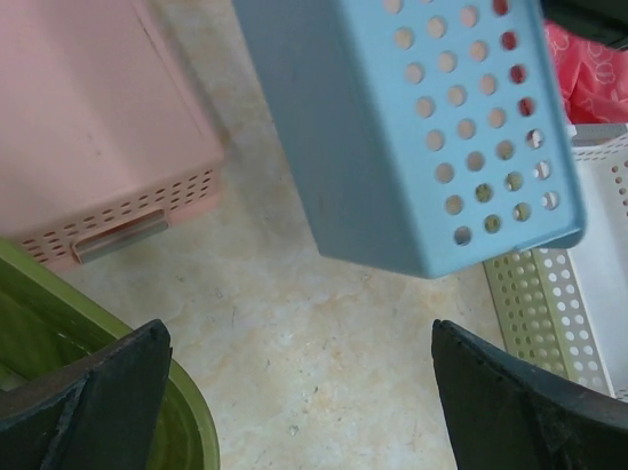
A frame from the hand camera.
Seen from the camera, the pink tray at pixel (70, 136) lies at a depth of 0.325 metres.
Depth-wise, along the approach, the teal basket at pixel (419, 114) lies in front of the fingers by 0.097 metres.
